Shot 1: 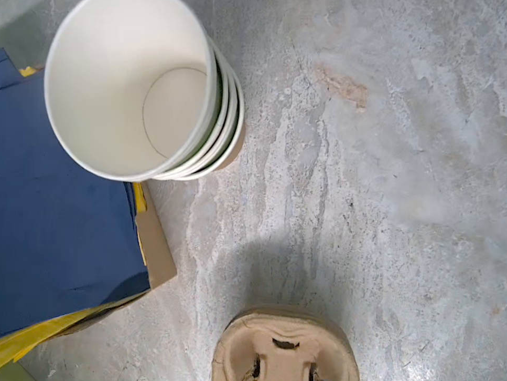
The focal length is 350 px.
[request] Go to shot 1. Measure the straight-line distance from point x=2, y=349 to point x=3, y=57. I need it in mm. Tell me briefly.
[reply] Around 240 mm.
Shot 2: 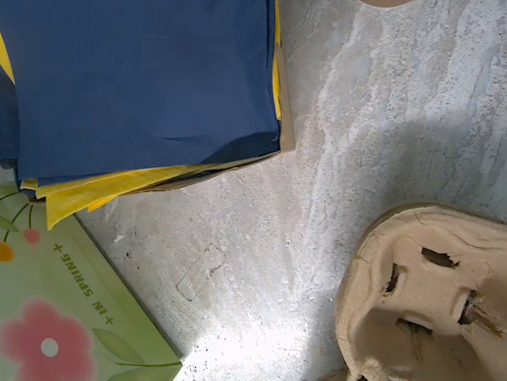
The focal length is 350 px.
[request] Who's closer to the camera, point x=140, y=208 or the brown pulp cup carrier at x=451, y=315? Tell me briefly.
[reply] The brown pulp cup carrier at x=451, y=315 is closer.
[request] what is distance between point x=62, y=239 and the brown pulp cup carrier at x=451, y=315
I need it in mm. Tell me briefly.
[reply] Around 291 mm, point to point.
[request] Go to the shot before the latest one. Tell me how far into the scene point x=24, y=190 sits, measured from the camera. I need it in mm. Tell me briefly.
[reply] Its depth is about 308 mm.
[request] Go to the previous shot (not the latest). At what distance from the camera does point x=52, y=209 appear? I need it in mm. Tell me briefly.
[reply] Maybe 310 mm.
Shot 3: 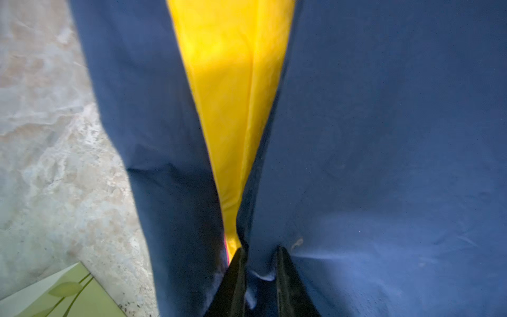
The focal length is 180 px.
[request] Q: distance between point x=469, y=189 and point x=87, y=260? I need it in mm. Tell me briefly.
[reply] Looks like 271 mm.
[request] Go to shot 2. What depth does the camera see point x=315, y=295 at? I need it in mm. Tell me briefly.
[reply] That's 281 mm.
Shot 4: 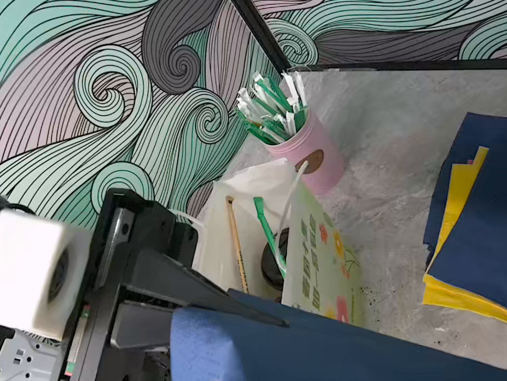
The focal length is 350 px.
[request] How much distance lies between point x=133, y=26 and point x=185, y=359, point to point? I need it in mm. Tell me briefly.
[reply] Roughly 775 mm.
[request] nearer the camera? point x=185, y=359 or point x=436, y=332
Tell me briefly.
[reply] Point x=185, y=359 is nearer.
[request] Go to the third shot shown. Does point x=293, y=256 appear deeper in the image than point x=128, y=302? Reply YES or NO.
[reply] NO.
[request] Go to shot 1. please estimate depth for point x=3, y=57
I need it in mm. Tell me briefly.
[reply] 286 mm from the camera.
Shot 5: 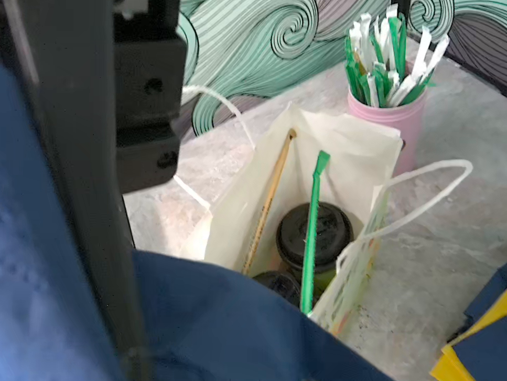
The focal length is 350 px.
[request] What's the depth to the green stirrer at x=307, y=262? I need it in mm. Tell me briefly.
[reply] About 362 mm.
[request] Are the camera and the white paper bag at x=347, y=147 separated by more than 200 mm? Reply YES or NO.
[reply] YES.
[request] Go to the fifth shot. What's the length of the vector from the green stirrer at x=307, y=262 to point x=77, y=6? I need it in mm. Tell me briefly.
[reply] Best guess: 325 mm.
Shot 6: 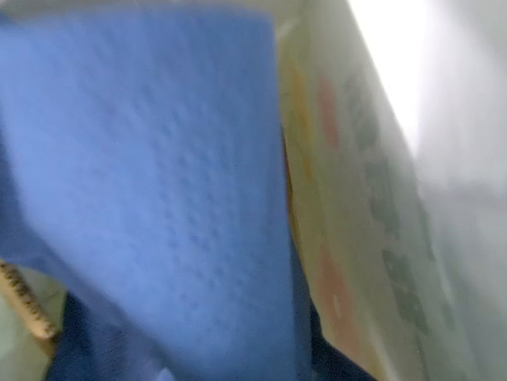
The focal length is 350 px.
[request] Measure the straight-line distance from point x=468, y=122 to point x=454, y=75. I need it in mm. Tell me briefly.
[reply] I'd say 7 mm.
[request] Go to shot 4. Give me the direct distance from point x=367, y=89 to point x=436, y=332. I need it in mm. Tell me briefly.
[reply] Just about 484 mm.
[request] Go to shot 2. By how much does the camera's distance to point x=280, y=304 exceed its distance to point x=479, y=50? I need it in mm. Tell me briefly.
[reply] 48 mm farther.
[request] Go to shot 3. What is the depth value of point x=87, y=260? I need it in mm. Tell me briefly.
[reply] 148 mm or so.
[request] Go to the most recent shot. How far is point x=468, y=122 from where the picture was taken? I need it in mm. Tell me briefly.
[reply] Somewhere near 60 mm.
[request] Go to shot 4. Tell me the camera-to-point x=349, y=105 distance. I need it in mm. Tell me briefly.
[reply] Depth: 797 mm.
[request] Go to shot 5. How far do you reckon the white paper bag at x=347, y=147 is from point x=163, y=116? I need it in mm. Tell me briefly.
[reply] Around 279 mm, point to point.
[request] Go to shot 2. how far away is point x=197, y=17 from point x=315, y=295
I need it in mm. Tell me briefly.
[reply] I'd say 208 mm.
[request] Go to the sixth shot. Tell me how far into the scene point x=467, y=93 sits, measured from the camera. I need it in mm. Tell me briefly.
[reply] Roughly 58 mm.
